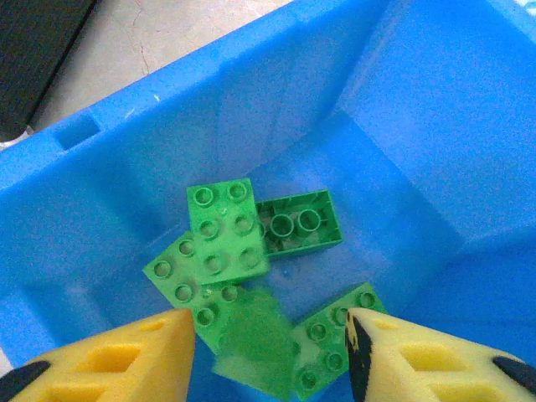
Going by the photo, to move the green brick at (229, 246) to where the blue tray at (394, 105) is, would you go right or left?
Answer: Right.
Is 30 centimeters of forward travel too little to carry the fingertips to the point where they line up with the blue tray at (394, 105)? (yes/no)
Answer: No.
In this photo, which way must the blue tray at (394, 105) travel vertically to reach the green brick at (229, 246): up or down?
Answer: Down.
